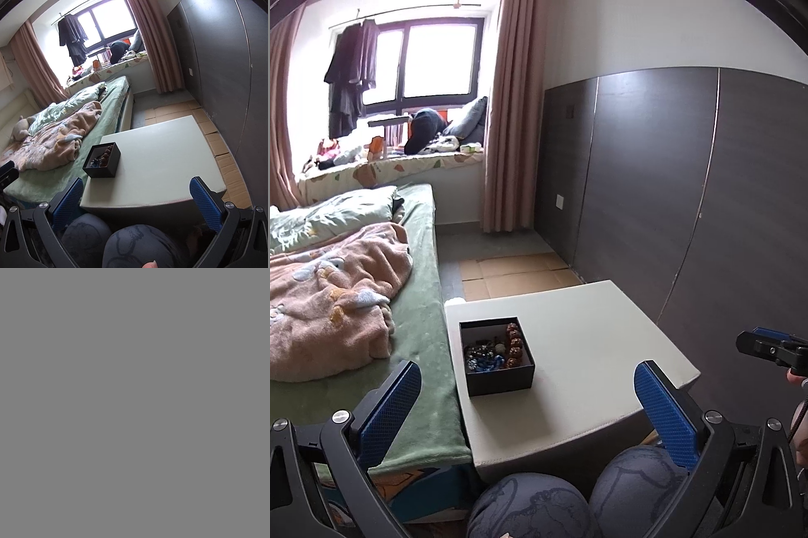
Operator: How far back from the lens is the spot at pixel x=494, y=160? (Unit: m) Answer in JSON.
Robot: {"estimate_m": 1.633}
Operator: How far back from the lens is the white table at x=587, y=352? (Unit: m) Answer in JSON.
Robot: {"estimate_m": 0.457}
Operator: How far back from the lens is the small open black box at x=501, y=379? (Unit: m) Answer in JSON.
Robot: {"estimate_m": 0.342}
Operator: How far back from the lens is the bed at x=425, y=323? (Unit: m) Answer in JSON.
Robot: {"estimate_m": 0.476}
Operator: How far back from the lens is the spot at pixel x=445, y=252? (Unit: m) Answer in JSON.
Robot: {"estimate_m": 1.664}
